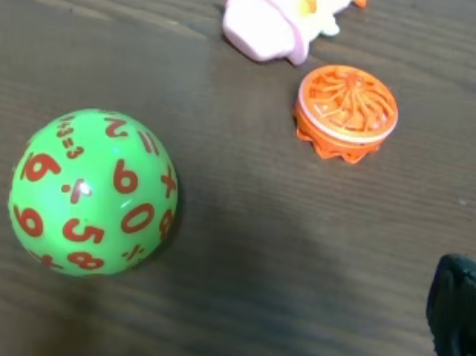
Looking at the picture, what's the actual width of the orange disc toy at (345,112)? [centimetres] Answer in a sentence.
The physical width of the orange disc toy at (345,112) comes out to 5.1 cm.
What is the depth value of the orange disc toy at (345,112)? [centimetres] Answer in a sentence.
Measured from the camera, the orange disc toy at (345,112) is 25.2 cm away.
